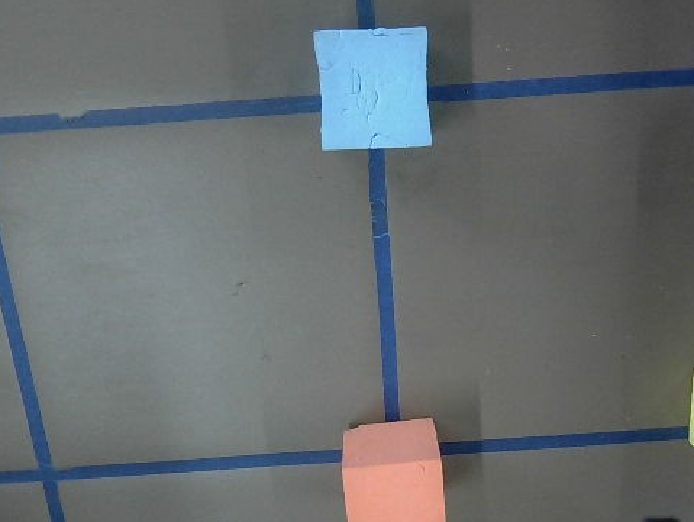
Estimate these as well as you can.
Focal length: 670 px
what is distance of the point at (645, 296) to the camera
Around 43.7 centimeters
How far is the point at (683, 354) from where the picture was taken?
Around 44.5 centimeters
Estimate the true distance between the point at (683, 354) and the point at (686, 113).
Around 15.9 centimeters
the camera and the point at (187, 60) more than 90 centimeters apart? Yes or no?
No
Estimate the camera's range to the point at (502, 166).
Around 42.1 centimeters
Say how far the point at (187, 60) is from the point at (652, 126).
Around 28.6 centimeters
